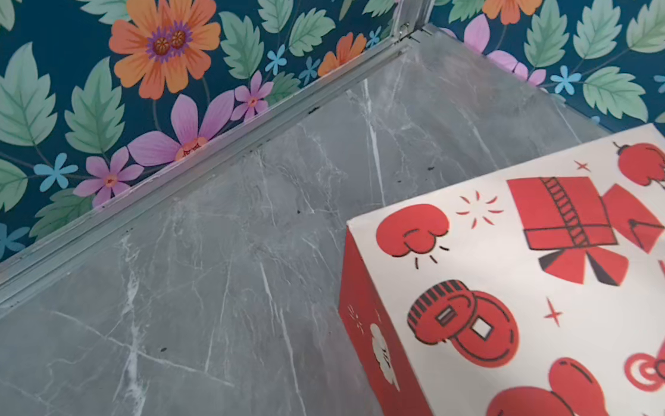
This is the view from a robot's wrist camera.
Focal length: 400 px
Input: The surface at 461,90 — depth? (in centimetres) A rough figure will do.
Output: 49 cm
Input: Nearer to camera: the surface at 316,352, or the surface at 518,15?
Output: the surface at 316,352
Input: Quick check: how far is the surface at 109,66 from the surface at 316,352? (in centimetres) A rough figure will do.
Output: 26 cm
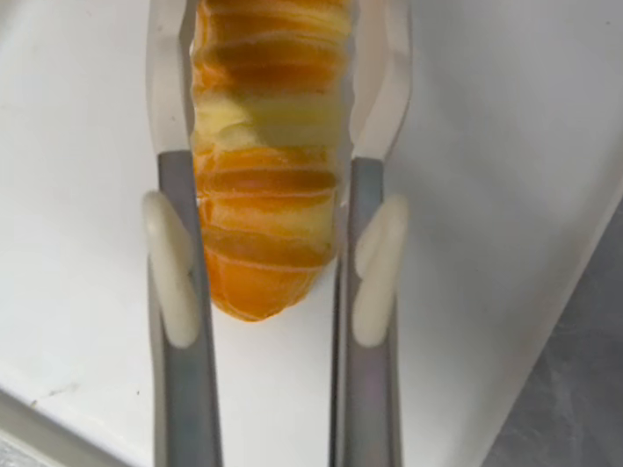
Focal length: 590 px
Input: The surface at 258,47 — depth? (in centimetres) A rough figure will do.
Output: 18 cm
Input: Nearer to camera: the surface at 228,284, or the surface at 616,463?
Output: the surface at 228,284
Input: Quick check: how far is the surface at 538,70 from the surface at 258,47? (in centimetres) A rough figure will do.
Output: 12 cm
